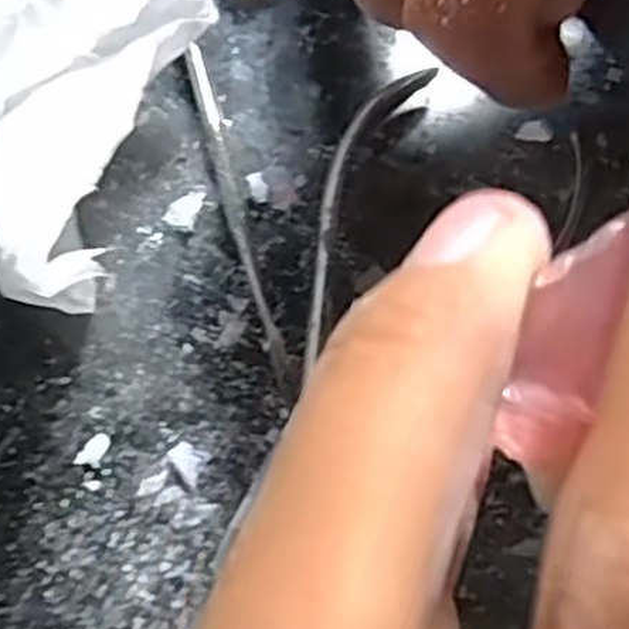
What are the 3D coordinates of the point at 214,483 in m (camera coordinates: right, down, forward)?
(-0.022, 0.035, 0.194)

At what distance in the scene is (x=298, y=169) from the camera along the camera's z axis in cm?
21.3

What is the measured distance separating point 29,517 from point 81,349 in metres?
0.037

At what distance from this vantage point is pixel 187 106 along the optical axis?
215 millimetres

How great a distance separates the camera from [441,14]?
0.373 feet

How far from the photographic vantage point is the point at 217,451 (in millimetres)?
196

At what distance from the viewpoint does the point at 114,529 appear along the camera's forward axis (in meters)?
0.191

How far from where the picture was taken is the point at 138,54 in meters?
0.175

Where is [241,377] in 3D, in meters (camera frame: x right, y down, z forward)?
(-0.017, 0.013, 0.200)

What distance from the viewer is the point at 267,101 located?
0.713ft

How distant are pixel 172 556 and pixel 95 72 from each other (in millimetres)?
101

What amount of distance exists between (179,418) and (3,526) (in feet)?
0.140

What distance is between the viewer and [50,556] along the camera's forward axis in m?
0.189

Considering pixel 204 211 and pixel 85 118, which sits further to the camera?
pixel 204 211

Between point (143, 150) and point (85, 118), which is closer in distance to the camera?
point (85, 118)

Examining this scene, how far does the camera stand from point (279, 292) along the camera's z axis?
20.6cm

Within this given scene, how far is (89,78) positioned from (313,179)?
60mm

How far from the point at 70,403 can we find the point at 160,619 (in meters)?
0.048

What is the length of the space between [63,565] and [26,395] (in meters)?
0.036

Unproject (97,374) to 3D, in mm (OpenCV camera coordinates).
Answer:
(-49, 13, 199)
